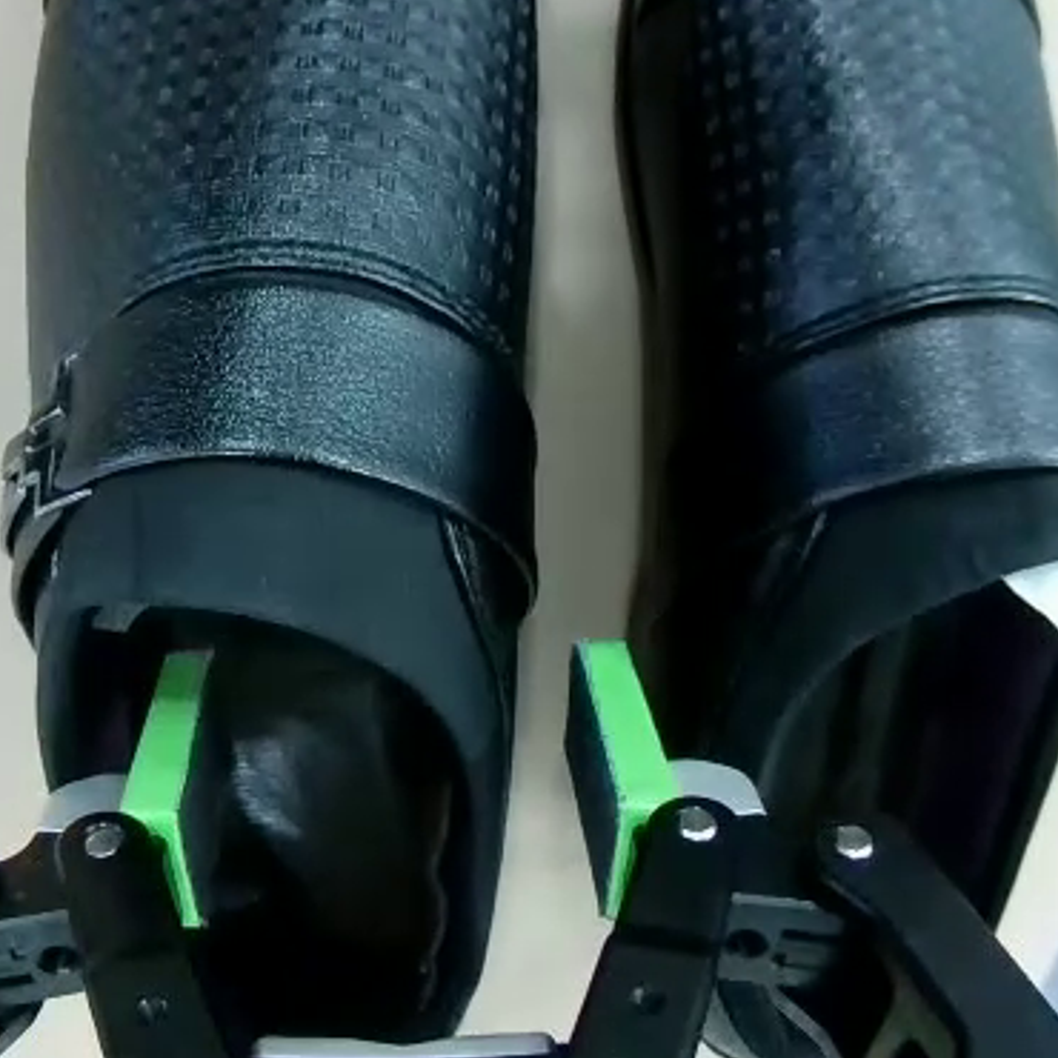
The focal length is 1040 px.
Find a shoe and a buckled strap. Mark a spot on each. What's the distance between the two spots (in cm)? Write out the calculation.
Shoe: at (275, 450), depth ≈ 11.4 cm
Buckled strap: at (301, 373), depth ≈ 11.9 cm
Offset across the image ≈ 0.9 cm
Depth offset = 11.9 - 11.4 = 0.5 cm
Straight-line distance = √(offset across the image² + depth offset²) = √(0.9² + 0.5²) = 1.0 cm
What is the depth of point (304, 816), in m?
0.129
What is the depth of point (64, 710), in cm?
12.2
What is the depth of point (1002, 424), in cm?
11.5
